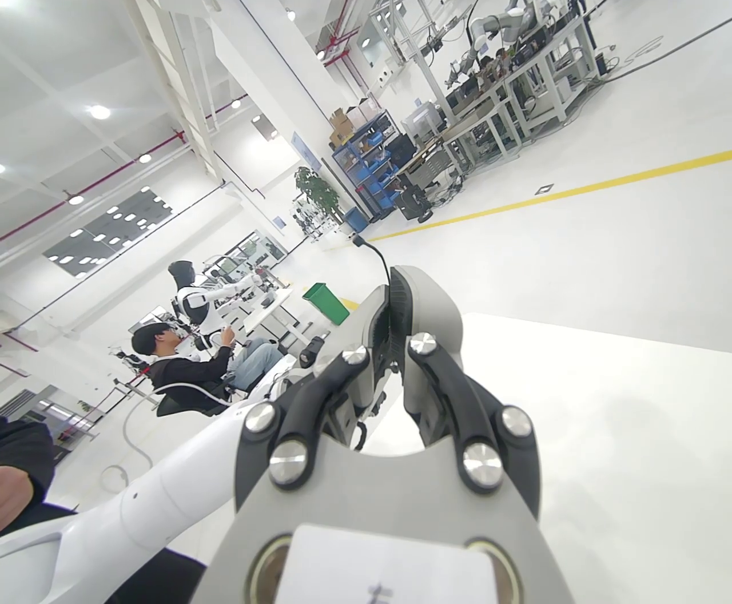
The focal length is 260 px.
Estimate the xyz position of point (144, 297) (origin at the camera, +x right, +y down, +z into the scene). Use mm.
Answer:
(-5316, 319, 5566)

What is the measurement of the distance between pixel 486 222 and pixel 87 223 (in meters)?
7.737

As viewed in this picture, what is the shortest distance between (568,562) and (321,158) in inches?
220.89

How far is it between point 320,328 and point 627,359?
2.881 m

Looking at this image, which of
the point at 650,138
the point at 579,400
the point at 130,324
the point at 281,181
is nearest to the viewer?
the point at 579,400

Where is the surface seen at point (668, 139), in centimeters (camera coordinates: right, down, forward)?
(187.8, -95.8, 170.1)

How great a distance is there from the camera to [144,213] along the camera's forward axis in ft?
18.843

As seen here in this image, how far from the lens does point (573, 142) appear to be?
2.560 meters

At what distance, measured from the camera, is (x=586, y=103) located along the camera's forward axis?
3038 mm

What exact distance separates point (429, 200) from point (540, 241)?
2485 mm

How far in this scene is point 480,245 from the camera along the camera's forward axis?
7.343 feet

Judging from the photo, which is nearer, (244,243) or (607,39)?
(607,39)

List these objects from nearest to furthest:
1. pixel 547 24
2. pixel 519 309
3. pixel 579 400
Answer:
pixel 579 400, pixel 519 309, pixel 547 24

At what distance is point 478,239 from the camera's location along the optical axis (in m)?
2.318

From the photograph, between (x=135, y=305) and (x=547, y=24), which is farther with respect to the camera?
(x=135, y=305)

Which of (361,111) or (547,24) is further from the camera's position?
(361,111)

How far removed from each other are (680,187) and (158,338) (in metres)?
3.485

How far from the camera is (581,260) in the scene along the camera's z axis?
1.433 meters

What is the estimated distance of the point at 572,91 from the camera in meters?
3.135

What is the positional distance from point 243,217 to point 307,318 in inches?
184.29

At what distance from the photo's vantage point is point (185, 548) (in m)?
1.639

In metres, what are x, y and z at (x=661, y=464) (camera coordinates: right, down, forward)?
(0.290, 0.192, 0.269)

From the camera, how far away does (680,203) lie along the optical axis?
1296 mm
